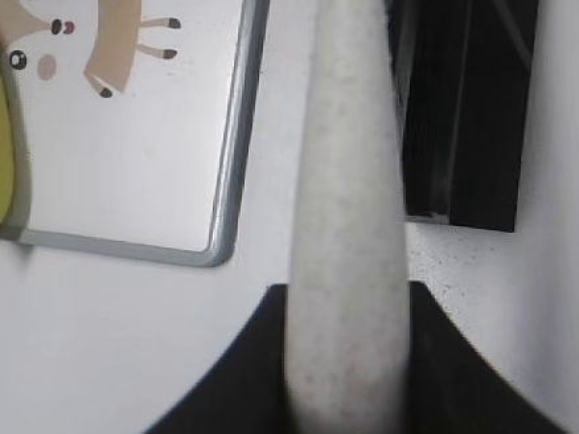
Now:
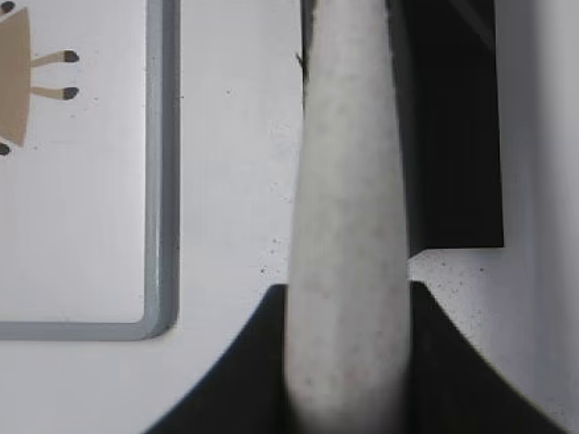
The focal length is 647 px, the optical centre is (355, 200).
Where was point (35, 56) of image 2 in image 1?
[144, 18]
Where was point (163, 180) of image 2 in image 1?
[237, 137]
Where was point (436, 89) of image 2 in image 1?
[477, 94]
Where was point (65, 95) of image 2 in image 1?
[165, 55]
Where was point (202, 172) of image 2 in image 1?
[270, 136]
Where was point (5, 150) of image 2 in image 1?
[108, 93]
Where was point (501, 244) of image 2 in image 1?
[512, 229]
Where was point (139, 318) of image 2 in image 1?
[202, 248]
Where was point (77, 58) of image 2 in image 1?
[179, 26]
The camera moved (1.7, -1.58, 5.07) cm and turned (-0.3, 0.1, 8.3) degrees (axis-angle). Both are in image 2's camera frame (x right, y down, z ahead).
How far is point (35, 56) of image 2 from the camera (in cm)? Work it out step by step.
In image 1: (144, 18)
Lens distortion: small
With the camera's turn undone = (144, 18) rotated by (0.3, -0.1, -8.3) degrees = (118, 47)
Shift in x = 118 − 35 = 83 px
Pixels from centre = 118 − 355 = -237 px
Depth = (focal length × move right − pixels from centre × move ahead) / shift = (647 × 1.7 − (-237) × 5.07) / 83 = (1099.9 − (-1201.59)) / 83 = 2301.49 / 83 = 27.7 cm
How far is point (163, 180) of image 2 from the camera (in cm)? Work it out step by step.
In image 1: (237, 137)
Lens distortion: small
With the camera's turn undone = (237, 137) rotated by (0.3, -0.1, -8.3) degrees = (228, 151)
Shift in x = 228 − 163 = 65 px
Pixels from centre = 228 − 355 = -127 px
Depth = (focal length × move right − pixels from centre × move ahead) / shift = (647 × 1.7 − (-127) × 5.07) / 65 = (1099.9 − (-643.89)) / 65 = 1743.79 / 65 = 26.8 cm
